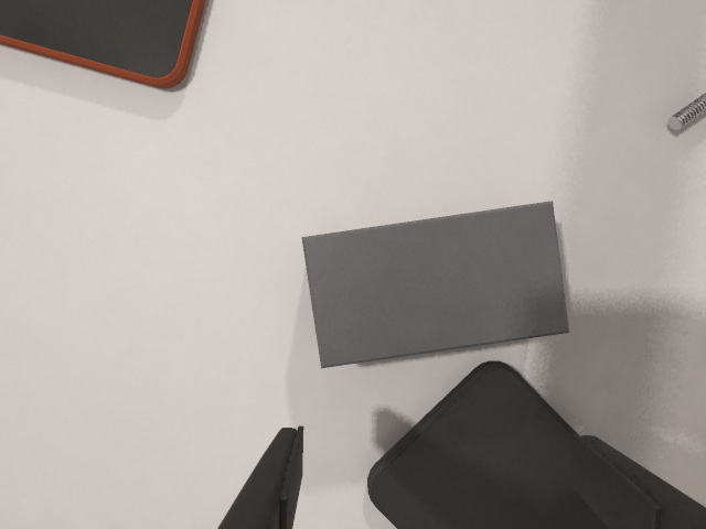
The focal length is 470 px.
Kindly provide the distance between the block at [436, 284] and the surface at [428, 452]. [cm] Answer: 7.3 cm.
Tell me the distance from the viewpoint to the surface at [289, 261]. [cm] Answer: 19.2 cm.
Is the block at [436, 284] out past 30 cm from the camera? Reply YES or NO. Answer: NO.
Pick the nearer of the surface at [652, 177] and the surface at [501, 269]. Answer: The surface at [501, 269].
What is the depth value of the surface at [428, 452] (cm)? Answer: 18.6 cm.
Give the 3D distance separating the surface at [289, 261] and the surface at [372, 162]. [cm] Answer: 5.2 cm.
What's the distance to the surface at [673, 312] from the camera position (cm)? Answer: 19.3 cm.
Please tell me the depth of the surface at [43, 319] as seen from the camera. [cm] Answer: 19.2 cm.
